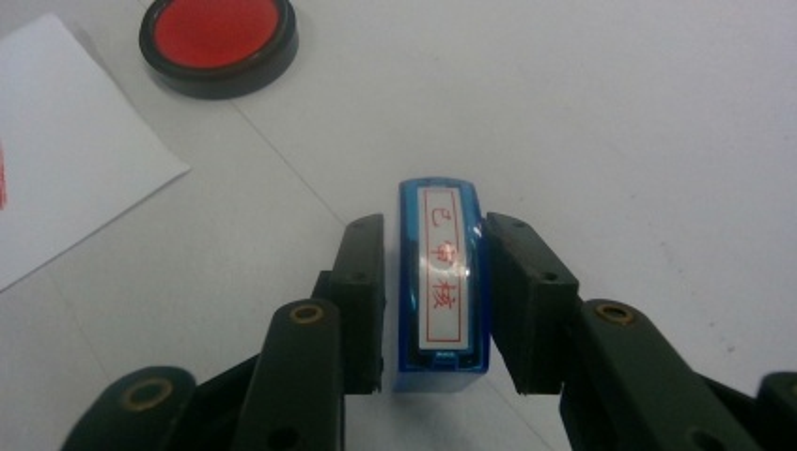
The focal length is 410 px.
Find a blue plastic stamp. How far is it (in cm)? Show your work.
Location: (444, 292)
Opposite edges: (401, 284), (487, 284)
Span in pixels = 487 - 401 = 86 px
Actual span ≈ 1.9 cm
Depth = focal length * actual span / span in pixels = 410 * 1.9 / 86 = 9.1 cm
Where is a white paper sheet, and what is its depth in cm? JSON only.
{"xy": [89, 162], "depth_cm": 16.4}
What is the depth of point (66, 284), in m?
0.144
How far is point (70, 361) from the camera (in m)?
0.133
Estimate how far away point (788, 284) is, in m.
0.152
